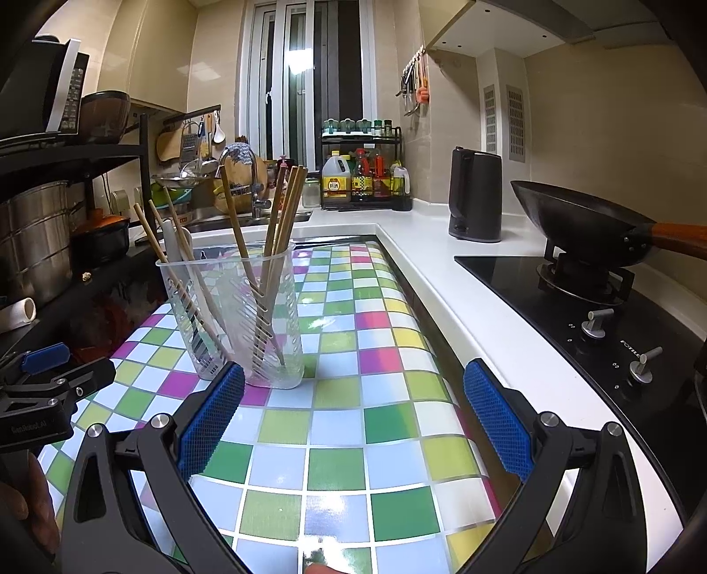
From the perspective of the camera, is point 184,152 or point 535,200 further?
point 184,152

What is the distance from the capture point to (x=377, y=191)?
1227 mm

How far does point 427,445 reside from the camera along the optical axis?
0.205m

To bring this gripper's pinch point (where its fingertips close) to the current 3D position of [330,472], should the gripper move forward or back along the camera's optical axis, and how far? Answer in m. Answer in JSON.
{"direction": "forward", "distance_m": 0.058}

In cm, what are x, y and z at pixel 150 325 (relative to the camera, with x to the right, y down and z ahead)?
(-36.4, 6.4, 38.5)

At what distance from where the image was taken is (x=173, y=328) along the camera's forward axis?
1.257ft

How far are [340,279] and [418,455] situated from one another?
0.408 meters

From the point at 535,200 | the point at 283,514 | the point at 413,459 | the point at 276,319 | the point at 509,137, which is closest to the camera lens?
the point at 283,514

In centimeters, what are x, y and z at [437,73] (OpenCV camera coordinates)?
(31.6, -81.2, 74.1)

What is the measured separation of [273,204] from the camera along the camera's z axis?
0.201 m

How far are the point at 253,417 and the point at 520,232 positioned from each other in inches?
37.62

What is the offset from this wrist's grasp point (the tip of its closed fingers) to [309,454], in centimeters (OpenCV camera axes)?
(-3.9, 10.8, 7.5)

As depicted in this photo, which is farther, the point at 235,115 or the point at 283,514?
the point at 235,115

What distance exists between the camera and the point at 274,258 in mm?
223

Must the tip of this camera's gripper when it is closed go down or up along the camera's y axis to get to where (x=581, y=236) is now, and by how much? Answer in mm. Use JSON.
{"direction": "up", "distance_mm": 114}

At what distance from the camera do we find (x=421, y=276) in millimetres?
436

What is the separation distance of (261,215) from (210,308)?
1.110 metres

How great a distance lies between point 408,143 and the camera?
110.4 cm

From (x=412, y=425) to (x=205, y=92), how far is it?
5.630ft

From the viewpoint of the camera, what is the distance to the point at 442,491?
161mm

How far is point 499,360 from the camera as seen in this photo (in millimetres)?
230

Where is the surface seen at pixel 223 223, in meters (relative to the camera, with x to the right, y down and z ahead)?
(-0.647, -0.332, 1.216)

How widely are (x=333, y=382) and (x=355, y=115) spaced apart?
4.761 feet

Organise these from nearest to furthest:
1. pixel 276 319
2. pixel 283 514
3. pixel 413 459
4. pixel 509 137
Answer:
pixel 283 514 < pixel 413 459 < pixel 276 319 < pixel 509 137

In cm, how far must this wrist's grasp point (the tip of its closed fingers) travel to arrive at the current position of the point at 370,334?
24.5

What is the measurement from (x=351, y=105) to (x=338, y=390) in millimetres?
1488

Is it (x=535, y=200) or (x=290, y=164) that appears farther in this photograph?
(x=290, y=164)
